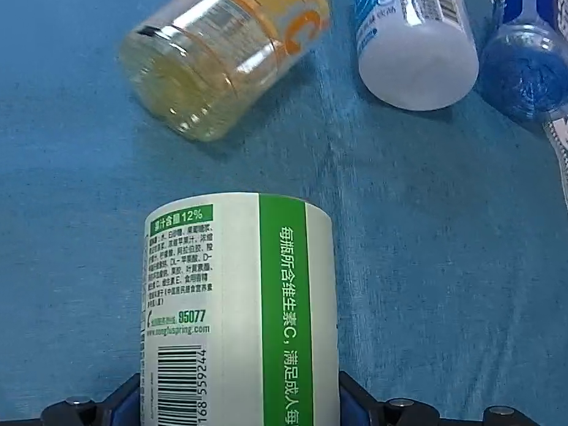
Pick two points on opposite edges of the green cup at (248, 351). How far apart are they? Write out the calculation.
Actual size ≈ 5.3 cm
Endpoints: (141, 353), (337, 351)
Apparent size = sqrt((337 - 141)^2 + (353 - 351)^2) = 196 px
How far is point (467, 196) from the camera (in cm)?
22.5
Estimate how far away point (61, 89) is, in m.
0.205
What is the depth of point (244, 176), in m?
0.207
